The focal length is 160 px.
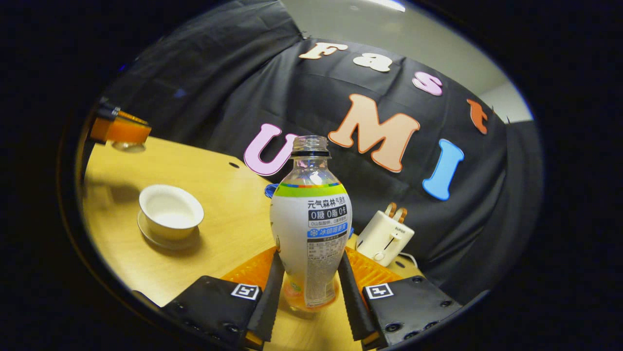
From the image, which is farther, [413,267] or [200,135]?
[200,135]

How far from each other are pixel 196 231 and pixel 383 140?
774 mm

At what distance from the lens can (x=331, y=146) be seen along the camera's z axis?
729 mm

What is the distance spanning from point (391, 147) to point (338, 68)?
0.66 m

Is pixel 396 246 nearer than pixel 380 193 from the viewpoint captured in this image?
Yes

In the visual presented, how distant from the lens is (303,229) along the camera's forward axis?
87mm

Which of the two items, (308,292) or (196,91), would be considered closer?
(308,292)

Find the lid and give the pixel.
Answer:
(125,145)

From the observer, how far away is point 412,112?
0.62 meters

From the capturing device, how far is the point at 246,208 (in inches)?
15.73

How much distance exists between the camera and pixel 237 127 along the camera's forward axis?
0.85 m

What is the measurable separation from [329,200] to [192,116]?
3.287 feet

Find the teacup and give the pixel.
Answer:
(170, 213)

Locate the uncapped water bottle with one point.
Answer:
(310, 224)

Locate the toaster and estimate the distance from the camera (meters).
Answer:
(387,235), 0.408 meters

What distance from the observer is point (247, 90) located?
820mm

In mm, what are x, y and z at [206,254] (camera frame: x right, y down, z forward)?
(-160, 127, 167)

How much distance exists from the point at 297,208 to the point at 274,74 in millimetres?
1170

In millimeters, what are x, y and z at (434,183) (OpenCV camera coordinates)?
(610, 21, 604)

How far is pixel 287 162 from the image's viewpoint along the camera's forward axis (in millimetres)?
796

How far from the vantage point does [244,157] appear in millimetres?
837
